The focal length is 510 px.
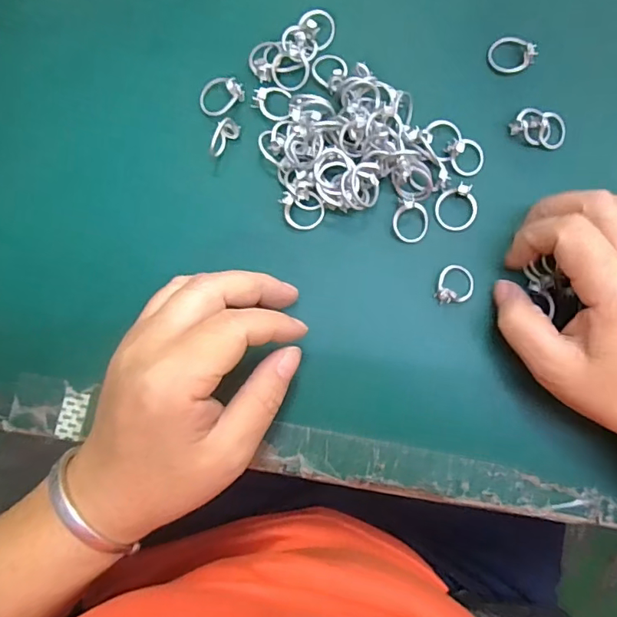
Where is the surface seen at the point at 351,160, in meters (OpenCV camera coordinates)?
(0.023, -0.078, 0.259)

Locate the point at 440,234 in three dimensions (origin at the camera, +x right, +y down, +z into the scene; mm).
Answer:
(73, -42, 274)

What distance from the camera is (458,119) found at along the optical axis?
279mm

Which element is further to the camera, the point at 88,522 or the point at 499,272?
the point at 499,272

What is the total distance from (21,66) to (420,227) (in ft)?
0.771

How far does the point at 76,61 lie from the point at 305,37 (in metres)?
0.127

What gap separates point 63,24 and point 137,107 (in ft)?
0.214

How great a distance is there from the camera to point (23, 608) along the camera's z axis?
225 mm

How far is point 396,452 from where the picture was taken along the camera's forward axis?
0.882 feet

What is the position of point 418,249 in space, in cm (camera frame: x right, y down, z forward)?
(6.1, -3.3, 27.3)

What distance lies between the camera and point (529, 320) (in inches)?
9.51

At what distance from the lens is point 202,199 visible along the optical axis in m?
0.280

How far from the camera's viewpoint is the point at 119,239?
28.1cm

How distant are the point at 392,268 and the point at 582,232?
95mm

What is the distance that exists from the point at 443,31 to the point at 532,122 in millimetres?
74

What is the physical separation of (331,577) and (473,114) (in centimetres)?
26.5

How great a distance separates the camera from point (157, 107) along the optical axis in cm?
27.9

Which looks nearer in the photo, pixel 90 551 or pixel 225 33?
pixel 90 551

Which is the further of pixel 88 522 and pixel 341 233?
pixel 341 233

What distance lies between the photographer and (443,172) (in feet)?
0.867

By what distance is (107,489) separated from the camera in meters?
0.218
